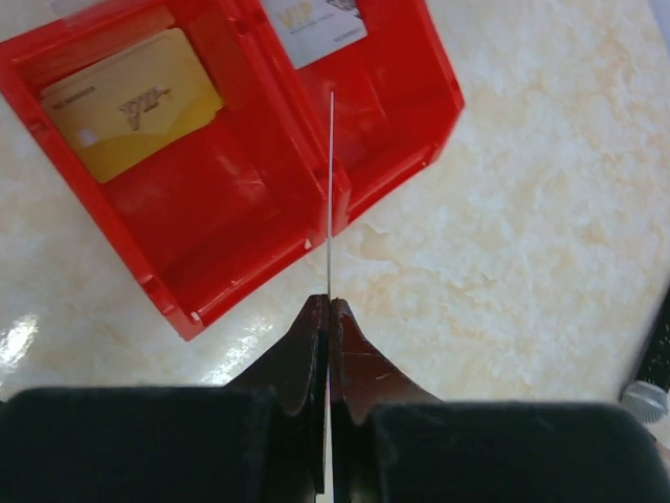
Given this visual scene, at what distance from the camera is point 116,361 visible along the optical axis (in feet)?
0.978

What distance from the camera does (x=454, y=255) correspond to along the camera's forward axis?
435 millimetres

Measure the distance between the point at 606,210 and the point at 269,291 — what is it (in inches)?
17.18

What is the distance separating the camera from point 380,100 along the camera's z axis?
366mm

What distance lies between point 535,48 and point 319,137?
1.040 feet

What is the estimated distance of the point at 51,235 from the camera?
0.887 ft

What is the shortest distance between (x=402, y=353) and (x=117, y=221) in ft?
0.929

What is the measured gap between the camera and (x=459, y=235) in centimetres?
43.5

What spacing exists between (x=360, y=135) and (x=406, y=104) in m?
0.043

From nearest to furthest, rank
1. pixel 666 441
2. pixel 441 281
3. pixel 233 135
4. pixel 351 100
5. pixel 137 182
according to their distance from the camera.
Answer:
1. pixel 137 182
2. pixel 233 135
3. pixel 351 100
4. pixel 441 281
5. pixel 666 441

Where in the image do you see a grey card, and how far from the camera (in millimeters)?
(315, 21), 306 millimeters

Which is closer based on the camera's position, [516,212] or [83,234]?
[83,234]

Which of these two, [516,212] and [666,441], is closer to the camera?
[516,212]

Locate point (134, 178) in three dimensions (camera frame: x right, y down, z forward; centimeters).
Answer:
(-12.9, -4.7, 28.8)

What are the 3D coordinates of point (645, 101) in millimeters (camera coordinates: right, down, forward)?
(383, -186, 561)

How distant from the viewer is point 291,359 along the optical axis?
0.090 m

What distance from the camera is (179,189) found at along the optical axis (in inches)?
11.91

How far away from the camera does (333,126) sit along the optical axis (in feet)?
1.158
